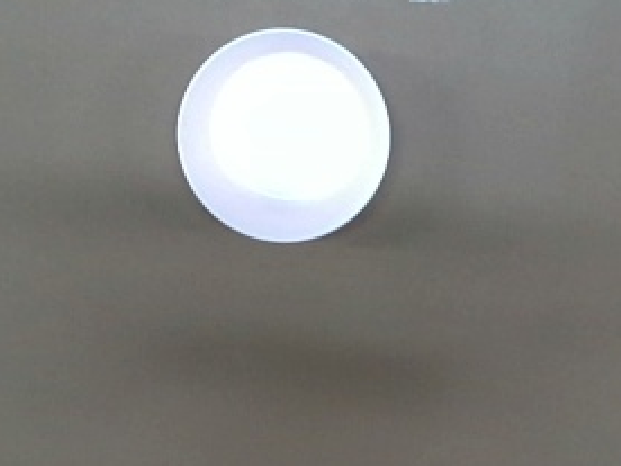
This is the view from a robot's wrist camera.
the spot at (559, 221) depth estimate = 54 centimetres
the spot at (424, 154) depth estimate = 54 centimetres
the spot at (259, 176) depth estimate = 54 centimetres
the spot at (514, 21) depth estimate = 52 centimetres
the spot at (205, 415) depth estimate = 58 centimetres
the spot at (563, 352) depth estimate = 56 centimetres
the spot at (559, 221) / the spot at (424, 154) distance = 10 centimetres
